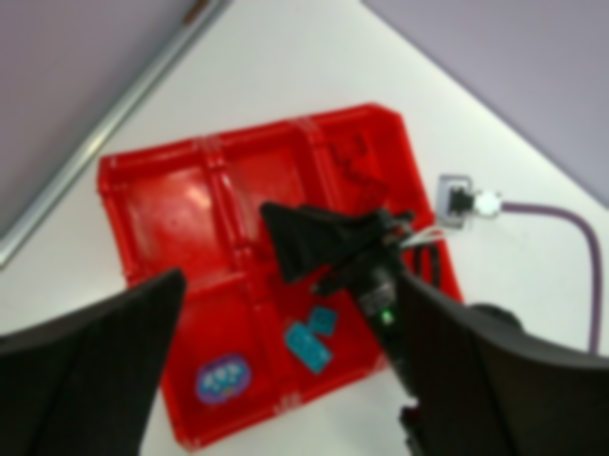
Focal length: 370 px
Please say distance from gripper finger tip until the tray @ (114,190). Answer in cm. 33.1
